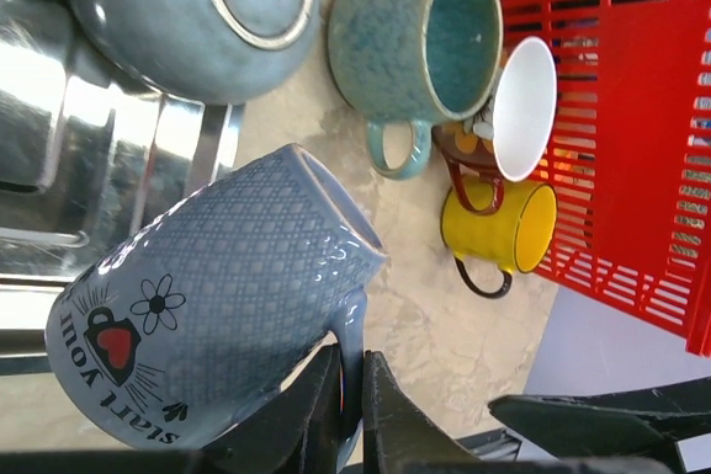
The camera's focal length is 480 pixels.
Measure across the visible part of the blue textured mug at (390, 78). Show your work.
Actual size ≈ 11.0 cm
Edges: (335, 78), (493, 78)
Size in pixels = 493 − 335 = 158 px
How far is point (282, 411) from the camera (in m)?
0.094
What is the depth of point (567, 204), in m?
0.513
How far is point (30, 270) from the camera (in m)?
0.227
